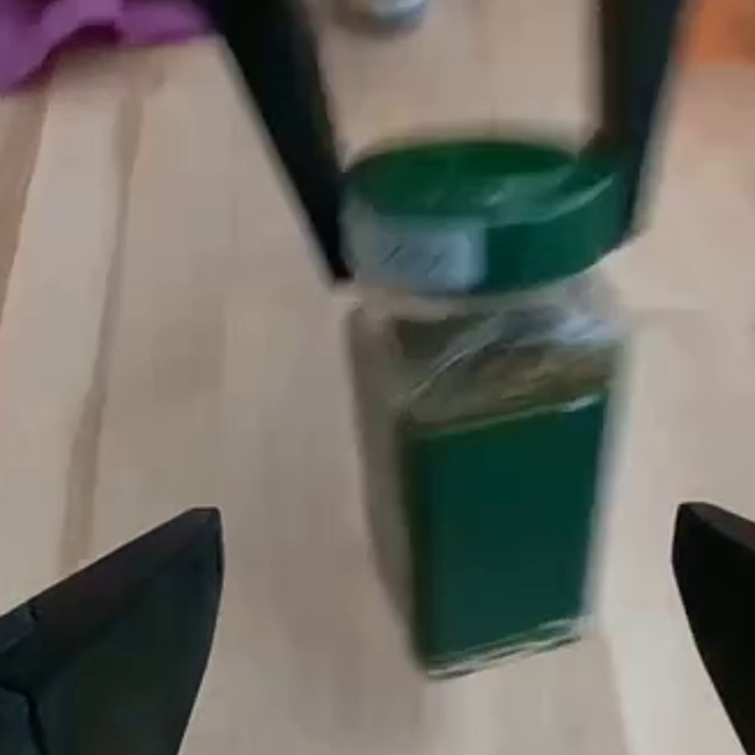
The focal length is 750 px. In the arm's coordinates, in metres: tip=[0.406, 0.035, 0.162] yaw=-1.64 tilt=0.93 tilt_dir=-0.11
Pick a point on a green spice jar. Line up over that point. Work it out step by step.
Green spice jar: at (486, 403)
Going straight down, the gripper lands at: (424, 605)
Error right in the image ≈ 0.007 m
Error up in the image ≈ 0.021 m
Image right, in the arm's axes = (cos(yaw), sin(yaw)) = (cos(-1.64), sin(-1.64)) = (-0.069, -0.998)
Image up, in the arm's axes = (-sin(yaw), cos(yaw)) = (0.998, -0.069)
Move = error right × image right + error up × image up = 0.007 × (-0.069, -0.998) + 0.021 × (0.998, -0.069) = (0.020, -0.008) m
Goal = tip + move = (0.406, 0.035) + (0.020, -0.008) = (0.426, 0.027) m
Length of the move = √(0.020² + (-0.008)²) = 0.022 m
Lined up before the move (within 0.02 m)? 0.022 ≥ 0.02, so no
